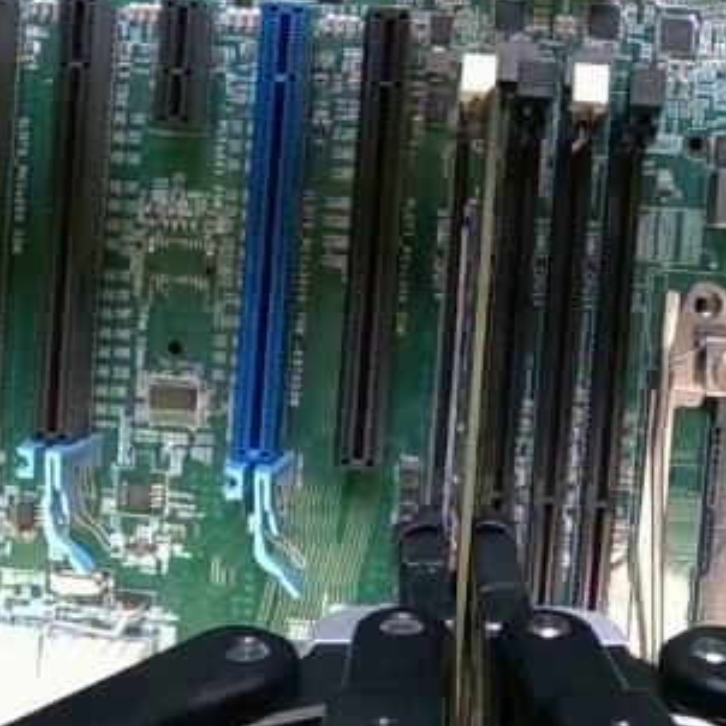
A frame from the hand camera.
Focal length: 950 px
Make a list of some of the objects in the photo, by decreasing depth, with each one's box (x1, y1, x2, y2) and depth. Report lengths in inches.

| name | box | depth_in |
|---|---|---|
| blue PCIe slot | [231, 2, 310, 464] | 7.4 |
| black PCIe slot | [337, 10, 411, 469] | 7.4 |

